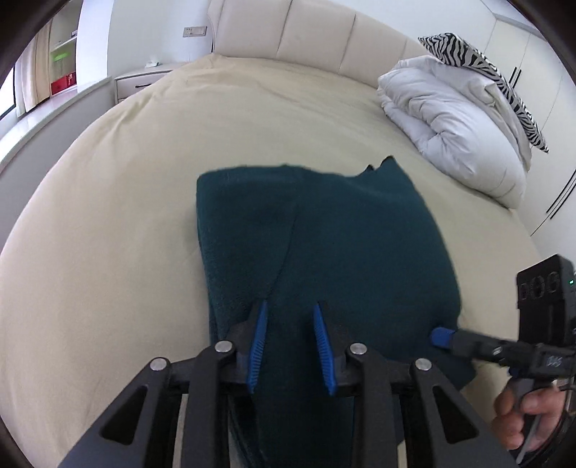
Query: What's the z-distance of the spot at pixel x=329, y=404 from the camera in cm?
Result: 9.6
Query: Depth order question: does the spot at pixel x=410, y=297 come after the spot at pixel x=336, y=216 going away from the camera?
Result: no
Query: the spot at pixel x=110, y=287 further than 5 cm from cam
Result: yes
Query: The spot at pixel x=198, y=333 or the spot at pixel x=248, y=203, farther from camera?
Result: spot at pixel x=248, y=203
